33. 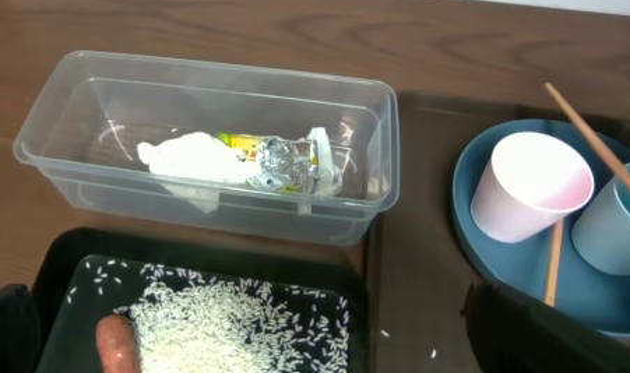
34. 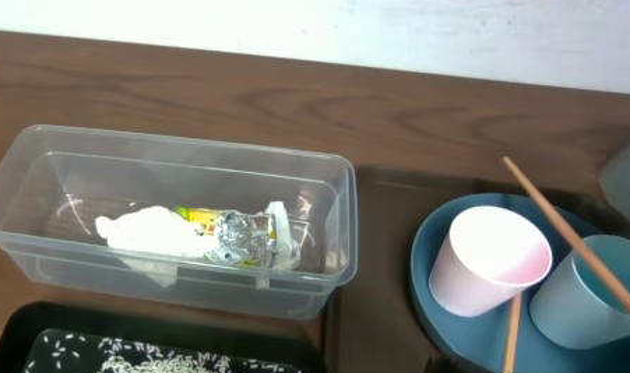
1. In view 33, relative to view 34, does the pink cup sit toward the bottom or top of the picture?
top
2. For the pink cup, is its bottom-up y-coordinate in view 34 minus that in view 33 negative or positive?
negative
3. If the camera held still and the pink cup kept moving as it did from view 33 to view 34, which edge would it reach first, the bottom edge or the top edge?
the bottom edge
